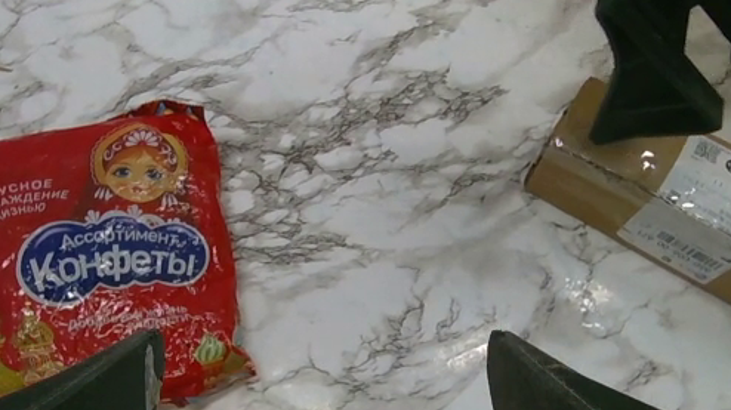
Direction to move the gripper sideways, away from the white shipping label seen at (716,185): left.
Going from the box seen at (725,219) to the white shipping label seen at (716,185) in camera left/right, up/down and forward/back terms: 0.1 cm to the left, 2.4 cm up and 0.8 cm forward.
